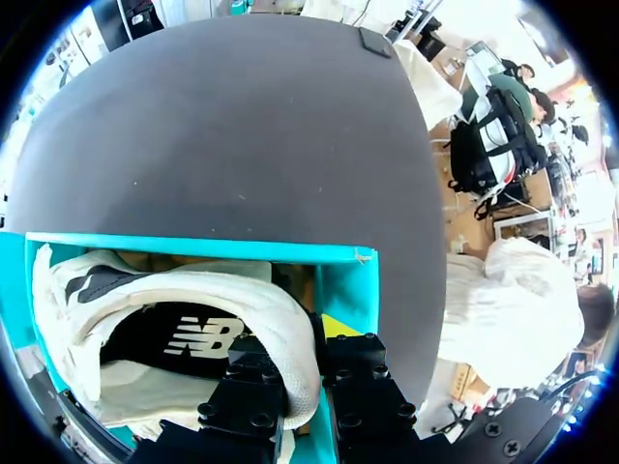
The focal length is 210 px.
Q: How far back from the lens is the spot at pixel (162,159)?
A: Approximately 22cm.
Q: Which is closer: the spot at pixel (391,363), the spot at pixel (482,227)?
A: The spot at pixel (391,363).
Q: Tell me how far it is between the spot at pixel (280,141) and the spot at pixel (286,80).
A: Approximately 13cm.
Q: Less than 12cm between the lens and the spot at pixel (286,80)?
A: No.
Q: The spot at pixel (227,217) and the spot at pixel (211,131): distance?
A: Approximately 13cm.
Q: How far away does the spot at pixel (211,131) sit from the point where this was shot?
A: Approximately 24cm.
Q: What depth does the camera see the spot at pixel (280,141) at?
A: Approximately 26cm.
